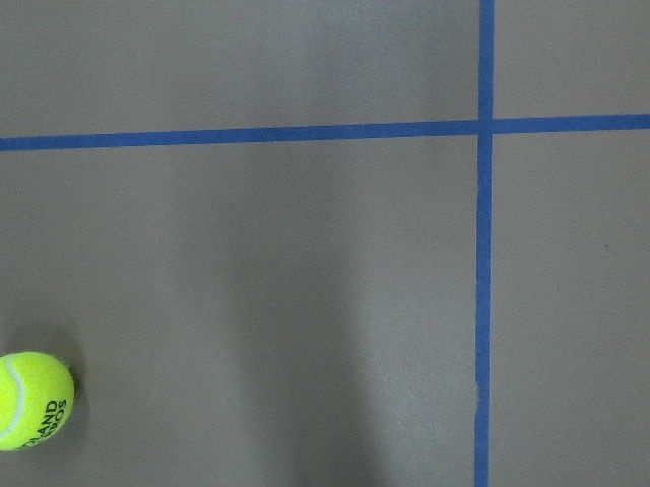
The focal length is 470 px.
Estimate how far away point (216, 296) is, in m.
0.355
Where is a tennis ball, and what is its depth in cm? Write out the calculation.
Position in the image: (37, 386)
Endpoints: (37, 352), (37, 443)
Span in the image = 443 − 352 = 91 px
Real span ≈ 6.4 cm
Distance from the camera = focal length × real span ÷ span in the image = 470 × 6.4 ÷ 91 = 33.1 cm
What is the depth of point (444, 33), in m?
0.323
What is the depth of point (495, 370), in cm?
33.8
